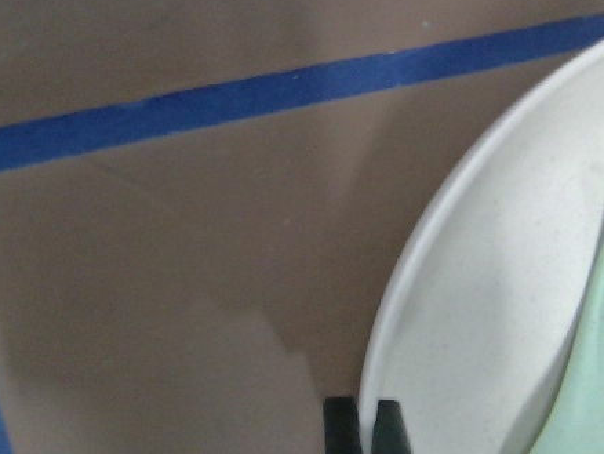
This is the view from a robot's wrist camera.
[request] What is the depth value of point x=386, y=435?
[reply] 0.133 metres
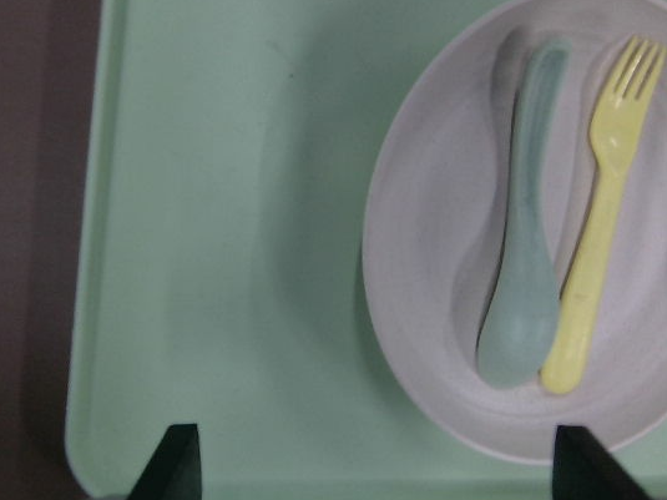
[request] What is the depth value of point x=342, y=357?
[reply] 0.251 metres
